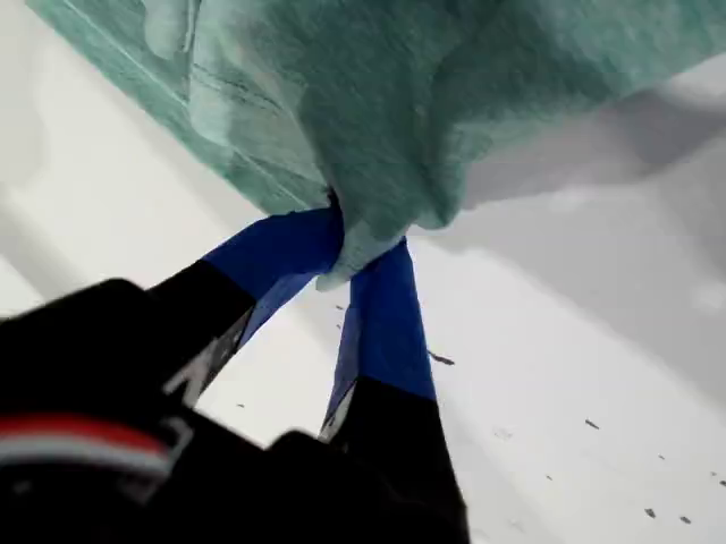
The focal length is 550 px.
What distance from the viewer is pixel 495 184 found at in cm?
15.2

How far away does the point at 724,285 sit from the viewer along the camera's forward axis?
5.36 inches
